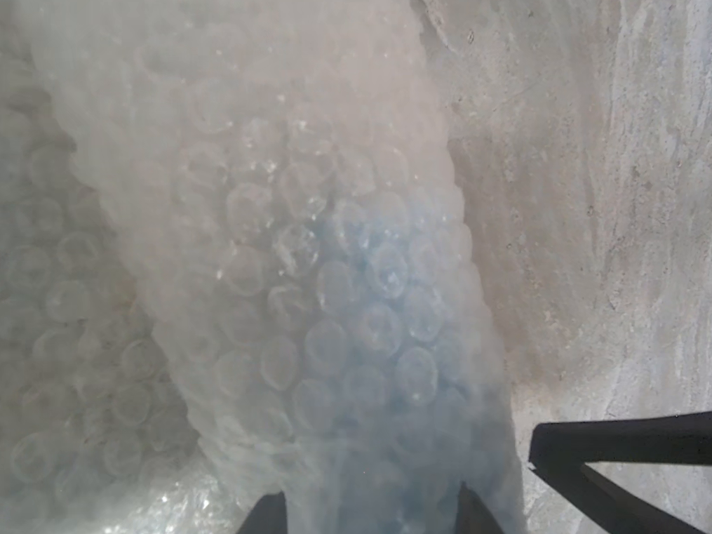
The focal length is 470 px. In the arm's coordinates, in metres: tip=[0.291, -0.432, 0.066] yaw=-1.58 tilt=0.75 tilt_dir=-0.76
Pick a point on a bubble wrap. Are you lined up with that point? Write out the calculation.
Bubble wrap: at (227, 90)
Where the gripper would land if it went straight down: (288, 426)
Gap right in the image ≈ -0.028 m
Gap up in the image ≈ 0.076 m
Image right, in the arm's axes = (cos(yaw), sin(yaw)) = (cos(-1.58), sin(-1.58)) = (-0.009, -1.000)
Image up, in the arm's axes = (-sin(yaw), cos(yaw)) = (1.000, -0.009)
Move = gap right × image right + gap up × image up = -0.028 × (-0.009, -1.000) + 0.076 × (1.000, -0.009) = (0.076, 0.027) m
New position = tip + move = (0.291, -0.432) + (0.076, 0.027) = (0.367, -0.405) m
Distance to move = √(0.076² + 0.027²) = 0.081 m
Lined up (within 0.02 m)? 0.081 ≥ 0.02, so no
